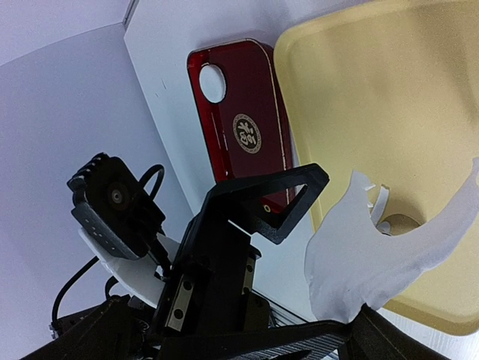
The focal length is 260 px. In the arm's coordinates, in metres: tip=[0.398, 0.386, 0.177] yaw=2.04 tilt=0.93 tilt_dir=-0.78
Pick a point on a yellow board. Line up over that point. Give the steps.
Yellow board: at (378, 76)
Going straight down, the gripper lands at: (407, 154)
Gap right in the image ~ -0.043 m
Gap up in the image ~ 0.051 m
Image right, in the arm's axes = (cos(yaw), sin(yaw)) = (cos(2.04), sin(2.04)) = (-0.452, 0.892)
Image up, in the arm's axes = (-sin(yaw), cos(yaw)) = (-0.892, -0.452)
Move = gap right * image right + gap up * image up = -0.043 * (-0.452, 0.892) + 0.051 * (-0.892, -0.452) = (-0.026, -0.061) m
Target = tip + move = (0.398, 0.386) + (-0.026, -0.061) = (0.372, 0.325) m
Distance to move = sqrt((-0.026)**2 + (-0.061)**2) = 0.066 m
Already lined up (within 0.02 m)? 0.066 >= 0.02, so no
